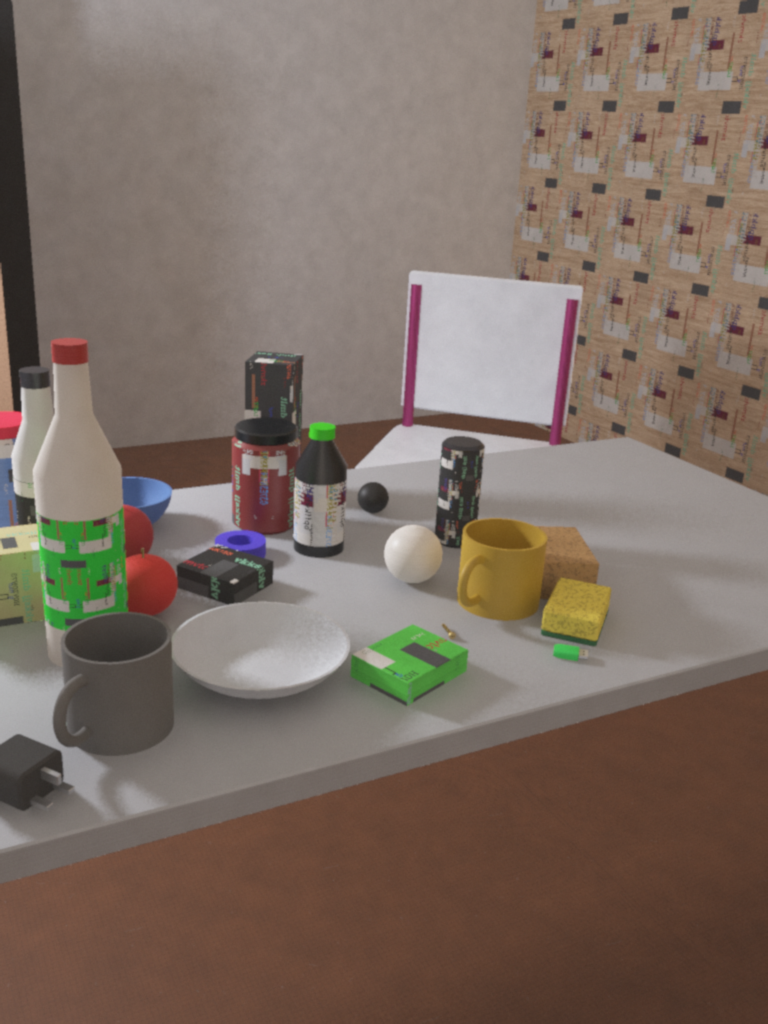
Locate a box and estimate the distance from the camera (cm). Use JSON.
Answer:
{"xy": [409, 664], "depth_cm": 89.7}

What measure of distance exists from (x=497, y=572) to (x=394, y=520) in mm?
297

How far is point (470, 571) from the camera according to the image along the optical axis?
1006 mm

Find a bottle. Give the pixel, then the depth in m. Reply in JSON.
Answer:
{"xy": [320, 495], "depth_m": 1.139}

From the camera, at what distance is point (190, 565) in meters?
1.062

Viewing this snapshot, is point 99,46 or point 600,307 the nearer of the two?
point 99,46

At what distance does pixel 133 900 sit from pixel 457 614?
857 mm

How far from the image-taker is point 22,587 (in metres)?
0.966

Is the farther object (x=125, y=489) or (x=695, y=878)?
(x=695, y=878)

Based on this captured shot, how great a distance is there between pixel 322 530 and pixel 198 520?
0.645 ft

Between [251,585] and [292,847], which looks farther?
[292,847]

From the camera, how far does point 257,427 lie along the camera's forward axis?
3.942 feet

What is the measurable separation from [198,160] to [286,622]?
9.409ft

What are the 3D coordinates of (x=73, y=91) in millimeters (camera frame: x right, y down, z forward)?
(-1015, -1375, 3162)

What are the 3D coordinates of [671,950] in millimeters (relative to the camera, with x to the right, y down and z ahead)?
(449, 684, 1509)

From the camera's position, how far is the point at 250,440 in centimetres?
118.0

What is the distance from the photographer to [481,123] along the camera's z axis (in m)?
3.938

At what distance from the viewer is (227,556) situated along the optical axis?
108.9cm

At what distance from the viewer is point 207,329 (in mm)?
3667
